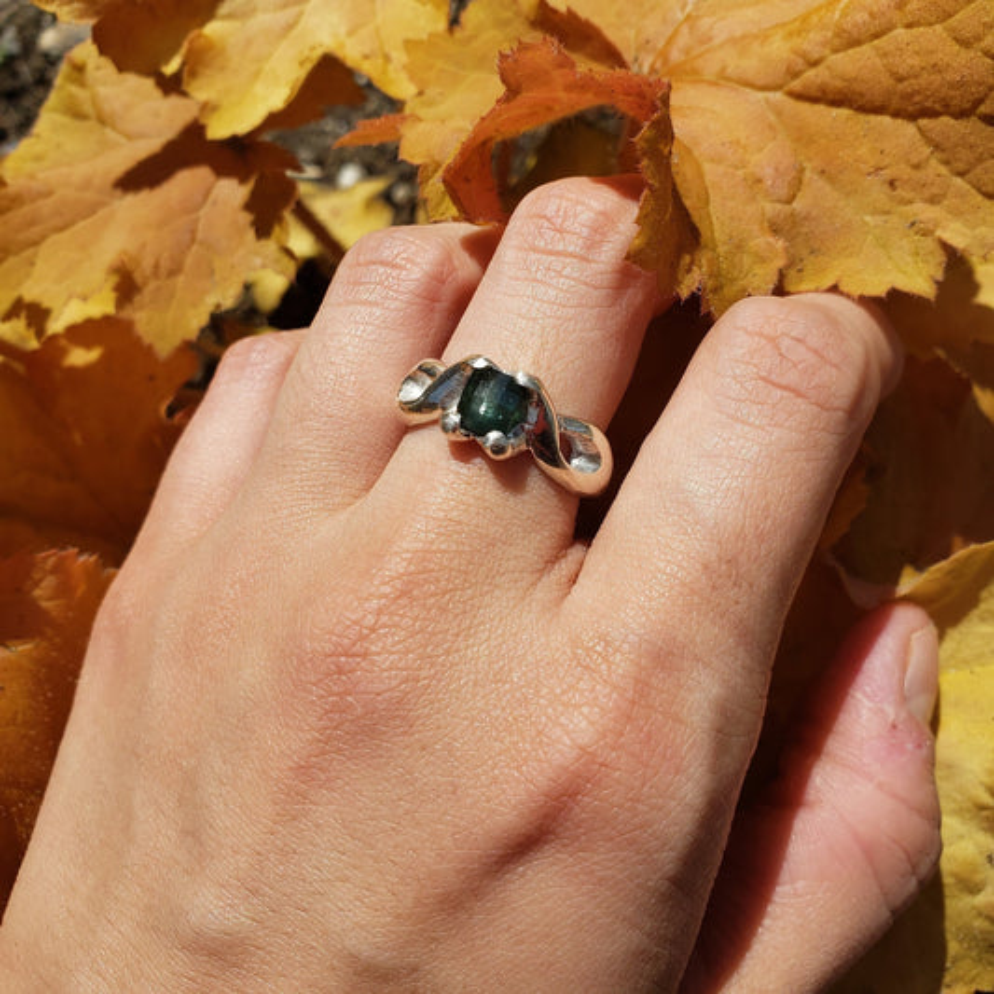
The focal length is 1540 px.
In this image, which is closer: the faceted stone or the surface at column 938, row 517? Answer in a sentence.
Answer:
Between the faceted stone and the surface at column 938, row 517, the one more in the foreground is the faceted stone.
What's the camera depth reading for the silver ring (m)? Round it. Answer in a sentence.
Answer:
The range from the camera to the silver ring is 0.15 m.
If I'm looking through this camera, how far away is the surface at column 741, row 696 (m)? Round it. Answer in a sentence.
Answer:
Measured from the camera, the surface at column 741, row 696 is 0.15 m away.
